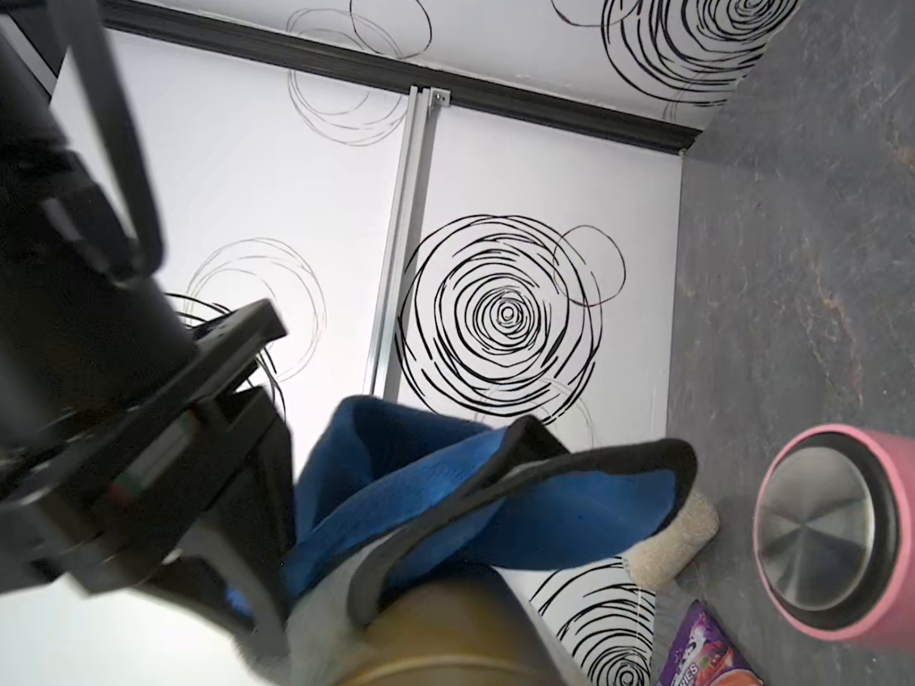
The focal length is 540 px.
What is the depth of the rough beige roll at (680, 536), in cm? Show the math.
Actual span ≈ 13.1 cm
Endpoints: (633, 580), (713, 506)
Span in pixels = √((713 - 633)² + (580 - 506)²) = 109 px
Depth = focal length × actual span / span in pixels = 540 × 13.1 / 109 = 64.9 cm
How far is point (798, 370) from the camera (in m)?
0.514
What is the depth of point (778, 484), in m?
0.192
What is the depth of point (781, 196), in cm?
57.8
